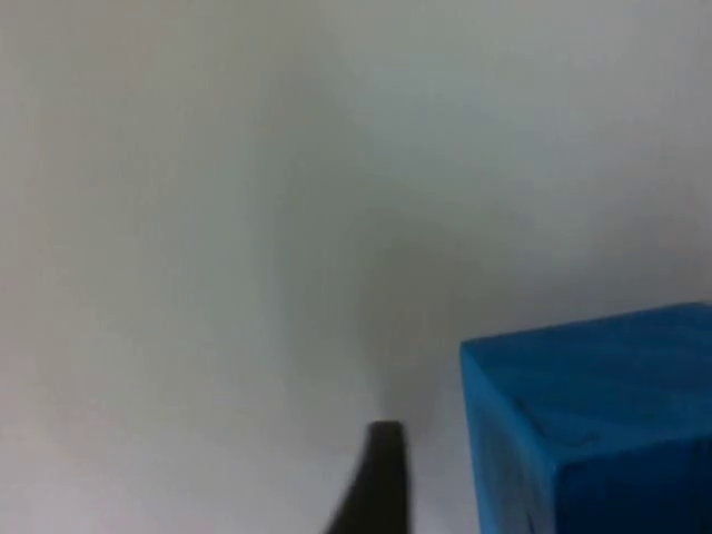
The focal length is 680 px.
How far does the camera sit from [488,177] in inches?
5.12

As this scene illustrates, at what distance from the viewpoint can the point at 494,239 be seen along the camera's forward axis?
0.133 m

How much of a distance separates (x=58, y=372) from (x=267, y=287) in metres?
0.043

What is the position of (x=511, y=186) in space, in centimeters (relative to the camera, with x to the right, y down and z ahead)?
(2.9, -1.8, 13.1)

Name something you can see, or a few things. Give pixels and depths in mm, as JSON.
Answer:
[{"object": "blue cube", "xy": [589, 422], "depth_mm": 95}]

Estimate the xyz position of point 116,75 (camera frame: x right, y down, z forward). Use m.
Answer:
(-0.043, -0.036, 0.122)

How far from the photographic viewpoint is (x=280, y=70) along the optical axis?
0.124m

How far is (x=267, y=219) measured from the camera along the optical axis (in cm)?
12.9

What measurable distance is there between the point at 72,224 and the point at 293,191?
4.1cm

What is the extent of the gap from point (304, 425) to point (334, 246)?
1.45 inches

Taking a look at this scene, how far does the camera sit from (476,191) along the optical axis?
0.131 metres

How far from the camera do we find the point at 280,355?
0.441 feet

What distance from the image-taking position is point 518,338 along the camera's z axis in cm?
13.3

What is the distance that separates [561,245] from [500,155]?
0.022m

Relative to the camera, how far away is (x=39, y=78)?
121mm
